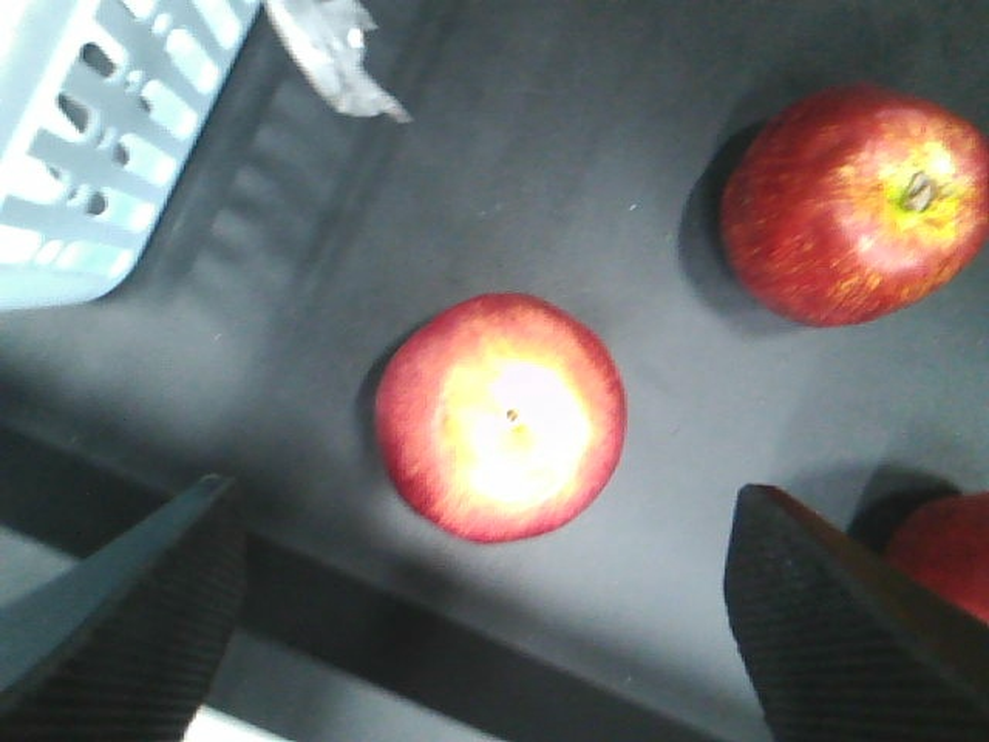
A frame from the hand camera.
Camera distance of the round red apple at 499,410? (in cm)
22.4 cm
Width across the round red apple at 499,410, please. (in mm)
79 mm
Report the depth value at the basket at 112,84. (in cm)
20.4 cm
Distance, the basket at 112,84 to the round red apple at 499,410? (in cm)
13.6 cm
